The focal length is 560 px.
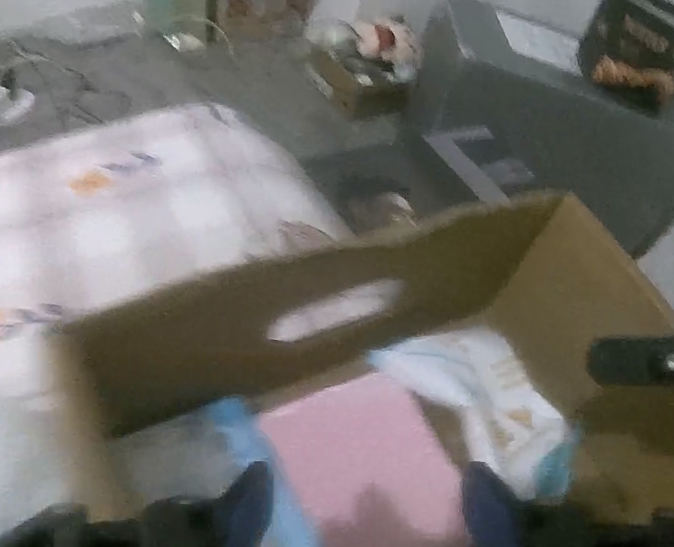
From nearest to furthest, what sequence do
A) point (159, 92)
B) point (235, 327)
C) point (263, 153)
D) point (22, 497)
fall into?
point (22, 497) → point (235, 327) → point (263, 153) → point (159, 92)

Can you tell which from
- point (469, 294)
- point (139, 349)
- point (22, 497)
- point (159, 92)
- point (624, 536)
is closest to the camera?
point (624, 536)

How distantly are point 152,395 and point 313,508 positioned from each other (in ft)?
0.30

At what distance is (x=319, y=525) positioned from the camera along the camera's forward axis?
236mm

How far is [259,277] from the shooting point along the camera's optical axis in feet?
0.75

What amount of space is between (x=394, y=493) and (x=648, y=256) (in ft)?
3.87

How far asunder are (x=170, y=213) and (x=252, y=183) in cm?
7.1

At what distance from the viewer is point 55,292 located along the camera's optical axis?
0.33 m

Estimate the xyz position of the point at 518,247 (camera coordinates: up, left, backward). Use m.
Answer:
(0.017, -0.110, -0.329)

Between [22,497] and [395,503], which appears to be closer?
[22,497]

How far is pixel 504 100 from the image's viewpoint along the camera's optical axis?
902 millimetres

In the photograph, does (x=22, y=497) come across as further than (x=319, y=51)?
No

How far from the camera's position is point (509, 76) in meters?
0.87

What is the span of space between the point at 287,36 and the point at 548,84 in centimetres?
95.0

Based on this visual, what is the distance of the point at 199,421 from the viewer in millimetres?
256

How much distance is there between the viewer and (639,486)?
0.925 ft

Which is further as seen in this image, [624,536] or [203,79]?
[203,79]

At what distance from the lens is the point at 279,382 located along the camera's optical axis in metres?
0.30

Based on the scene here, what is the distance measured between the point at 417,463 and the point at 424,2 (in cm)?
151.3

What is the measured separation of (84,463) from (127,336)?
0.06 meters

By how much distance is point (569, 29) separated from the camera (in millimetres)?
1211

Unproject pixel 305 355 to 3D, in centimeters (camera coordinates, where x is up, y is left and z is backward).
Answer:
(-4.3, 1.7, -29.2)

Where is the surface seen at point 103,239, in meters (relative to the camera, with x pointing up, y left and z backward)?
(0.027, 0.162, -0.365)
